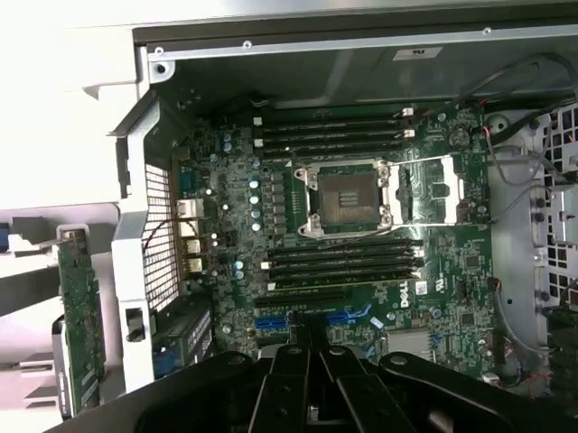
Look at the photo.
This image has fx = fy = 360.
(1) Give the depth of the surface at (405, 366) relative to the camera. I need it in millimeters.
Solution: Close to 100 millimeters.
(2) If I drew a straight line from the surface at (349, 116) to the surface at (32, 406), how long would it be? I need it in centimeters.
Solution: approx 41.9 centimeters
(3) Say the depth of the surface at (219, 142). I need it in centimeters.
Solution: The depth is 34.8 centimeters.
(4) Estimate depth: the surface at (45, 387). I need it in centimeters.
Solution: Its depth is about 36.0 centimeters.
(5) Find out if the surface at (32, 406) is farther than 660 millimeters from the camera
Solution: nope
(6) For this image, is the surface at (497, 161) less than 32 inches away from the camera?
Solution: yep
